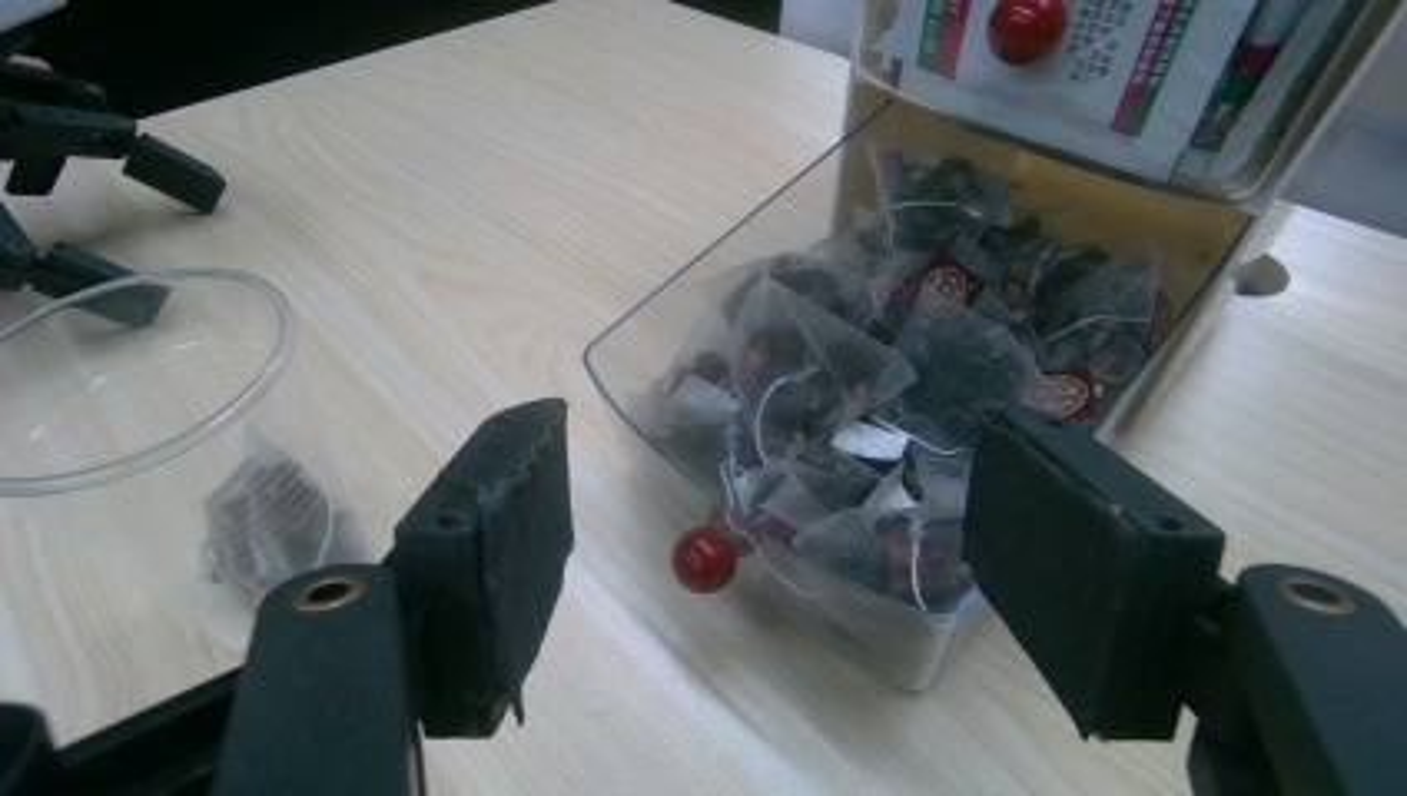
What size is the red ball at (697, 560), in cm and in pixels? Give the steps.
Actual size ≈ 1.6 cm
Edges: (671, 560), (735, 560)
Apparent size = 735 - 671 = 64 px
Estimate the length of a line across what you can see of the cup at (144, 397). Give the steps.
Actual size ≈ 7.8 cm
Edges: (108, 283), (204, 586)
Apparent size = √((204 - 108)² + (586 - 283)²) = 318 px
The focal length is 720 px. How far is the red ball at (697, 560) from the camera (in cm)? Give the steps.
Depth = focal length · actual size / apparent size = 720 · 1.6 / 64 = 18.0 cm
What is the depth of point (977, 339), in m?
0.215
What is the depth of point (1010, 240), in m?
0.241
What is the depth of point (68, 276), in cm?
28.4
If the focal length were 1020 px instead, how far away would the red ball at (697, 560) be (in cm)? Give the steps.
Depth = focal length · actual size / apparent size = 1020 · 1.6 / 64 = 25.5 cm
